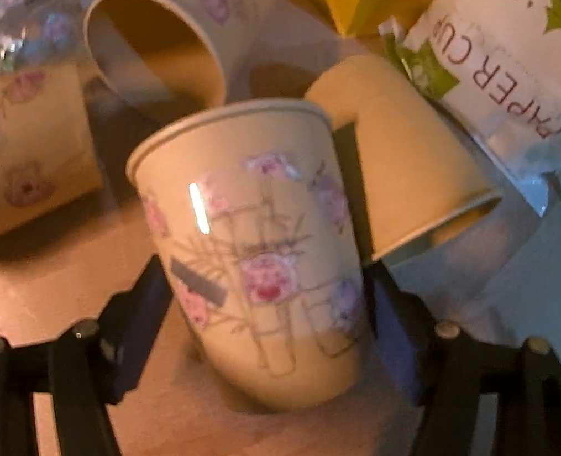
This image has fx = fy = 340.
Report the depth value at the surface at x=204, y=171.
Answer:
About 8.4 cm.
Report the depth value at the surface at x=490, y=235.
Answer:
About 18.1 cm.
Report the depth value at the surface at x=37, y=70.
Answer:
About 9.0 cm.
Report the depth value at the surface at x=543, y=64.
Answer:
About 12.7 cm.
